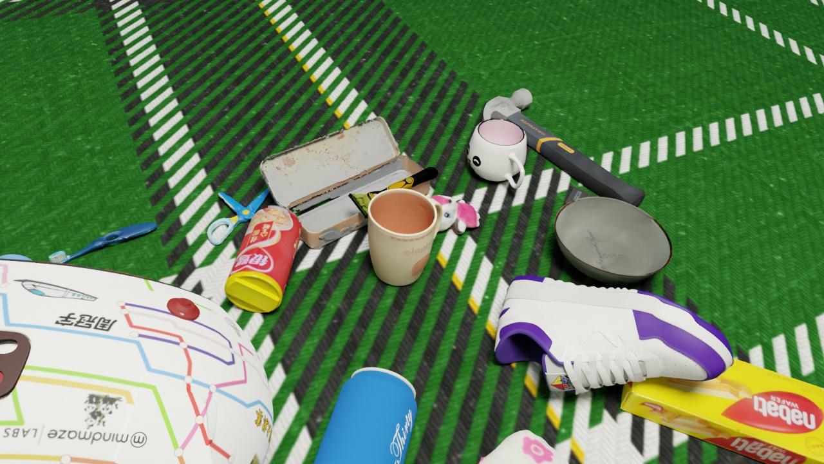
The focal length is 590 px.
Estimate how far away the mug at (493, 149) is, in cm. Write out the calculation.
Endpoints: (497, 119), (497, 181)
Actual size ≈ 9.5 cm
Size in the image = 181 − 119 = 62 px
Depth = focal length × actual size ÷ size in the image = 590 × 9.5 ÷ 62 = 90.4 cm
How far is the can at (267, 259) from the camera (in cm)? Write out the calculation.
Endpoints: (281, 207), (247, 311)
Actual size ≈ 13.3 cm
Size in the image = √((281 − 247)² + (311 − 207)²) = 109 px
Depth = focal length × actual size ÷ size in the image = 590 × 13.3 ÷ 109 = 72.0 cm
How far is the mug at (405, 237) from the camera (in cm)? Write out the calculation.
Endpoints: (404, 188), (404, 286)
Actual size ≈ 12.2 cm
Size in the image = 286 − 188 = 98 px
Depth = focal length × actual size ÷ size in the image = 590 × 12.2 ÷ 98 = 73.4 cm
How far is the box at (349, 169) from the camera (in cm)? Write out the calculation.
Endpoints: (276, 203), (397, 142)
Actual size ≈ 19.4 cm
Size in the image = √((397 − 276)² + (203 − 142)²) = 136 px
Depth = focal length × actual size ÷ size in the image = 590 × 19.4 ÷ 136 = 84.2 cm
